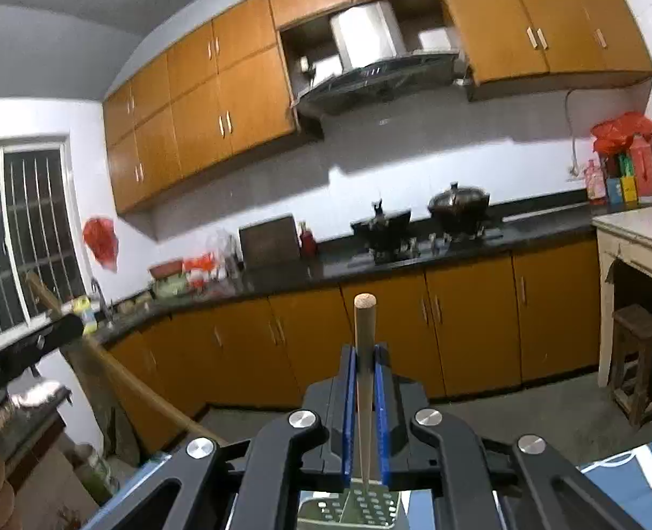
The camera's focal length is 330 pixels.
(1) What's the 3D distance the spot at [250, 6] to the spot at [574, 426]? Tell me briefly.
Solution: 2.68 m or so.
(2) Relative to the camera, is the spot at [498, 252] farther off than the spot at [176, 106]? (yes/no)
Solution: no
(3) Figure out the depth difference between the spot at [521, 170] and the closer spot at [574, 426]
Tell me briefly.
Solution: Looks like 0.61 m.
